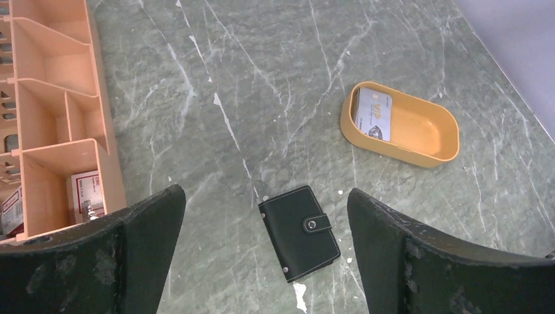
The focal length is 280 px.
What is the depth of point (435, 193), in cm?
45.2
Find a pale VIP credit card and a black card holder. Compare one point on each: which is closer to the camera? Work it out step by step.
Pale VIP credit card: pixel (372, 119), depth ~ 43.1 cm
Black card holder: pixel (295, 219), depth ~ 37.1 cm
Compare the depths: 37.1 < 43.1
Answer: black card holder
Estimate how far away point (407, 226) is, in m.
0.092
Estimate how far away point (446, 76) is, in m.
0.554
